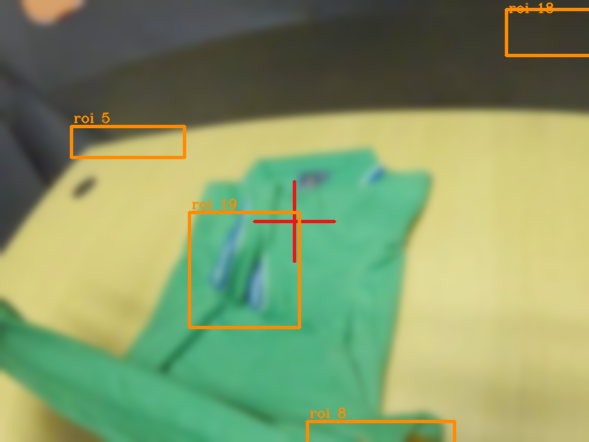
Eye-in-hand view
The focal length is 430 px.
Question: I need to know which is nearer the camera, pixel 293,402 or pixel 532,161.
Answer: pixel 293,402

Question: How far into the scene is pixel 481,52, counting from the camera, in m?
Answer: approximately 0.425 metres

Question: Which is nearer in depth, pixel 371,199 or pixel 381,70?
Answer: pixel 371,199

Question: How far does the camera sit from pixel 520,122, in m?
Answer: approximately 0.469 metres

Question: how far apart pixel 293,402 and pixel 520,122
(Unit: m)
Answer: approximately 0.460 metres

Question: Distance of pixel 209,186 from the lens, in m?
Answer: approximately 0.548 metres

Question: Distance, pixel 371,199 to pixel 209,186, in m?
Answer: approximately 0.229 metres

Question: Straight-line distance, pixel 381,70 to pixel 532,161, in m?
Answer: approximately 0.233 metres

